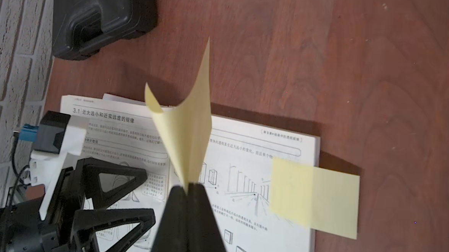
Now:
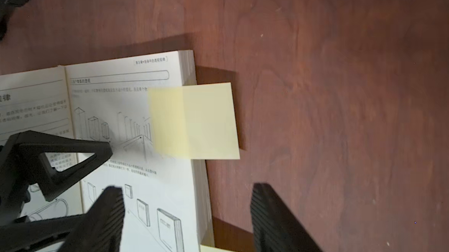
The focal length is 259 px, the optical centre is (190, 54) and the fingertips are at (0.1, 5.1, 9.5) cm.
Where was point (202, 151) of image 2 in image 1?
[323, 224]
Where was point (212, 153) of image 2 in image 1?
[332, 228]
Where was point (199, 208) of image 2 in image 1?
out of view
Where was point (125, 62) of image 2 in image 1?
[251, 128]
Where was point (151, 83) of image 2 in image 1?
[278, 153]
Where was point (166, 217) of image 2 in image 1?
out of view
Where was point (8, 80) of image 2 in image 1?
[134, 109]
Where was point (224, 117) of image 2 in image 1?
[349, 202]
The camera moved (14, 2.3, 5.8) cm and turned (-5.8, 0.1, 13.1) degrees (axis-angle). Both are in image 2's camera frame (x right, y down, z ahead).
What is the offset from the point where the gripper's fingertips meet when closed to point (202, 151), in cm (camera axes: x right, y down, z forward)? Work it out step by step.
Match in image 1: (323, 224)
Lens distortion: small
Without the rotation = (323, 224) rotated by (5.8, -0.1, -13.1) degrees = (346, 157)
Disparity in x = 346 − 202 = 144 px
Pixels from centre = 346 − 190 = 156 px
Depth = (focal length × move right − pixels from centre × move ahead) ÷ disparity = (259 × 14 − 156 × 5.8) ÷ 144 = (3626 − 904.8) ÷ 144 = 2721.2 ÷ 144 = 18.9 cm
Right of the camera ≈ 0.9 cm
Down from the camera ≈ 6.6 cm
Offset = (right, down, depth) − fingertips = (0.9, 6.6, 18.9) − (0.1, 5.1, 9.5) = (0.8, 1.5, 9.4) cm
Between the fingers? no
